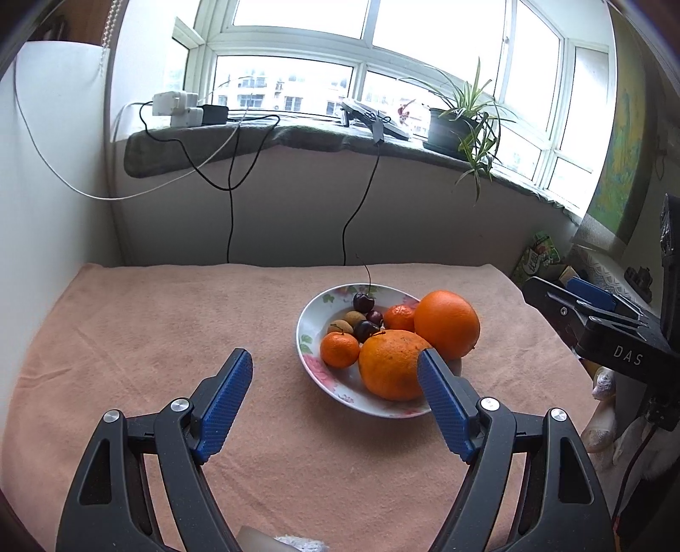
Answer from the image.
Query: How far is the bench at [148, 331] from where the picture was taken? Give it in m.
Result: 0.239 m
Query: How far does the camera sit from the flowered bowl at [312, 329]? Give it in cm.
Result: 26.3 cm
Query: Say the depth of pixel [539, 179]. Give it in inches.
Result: 57.3 in
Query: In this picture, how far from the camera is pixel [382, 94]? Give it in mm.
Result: 1011 mm
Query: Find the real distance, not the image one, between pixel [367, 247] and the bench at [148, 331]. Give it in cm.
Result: 44.9 cm
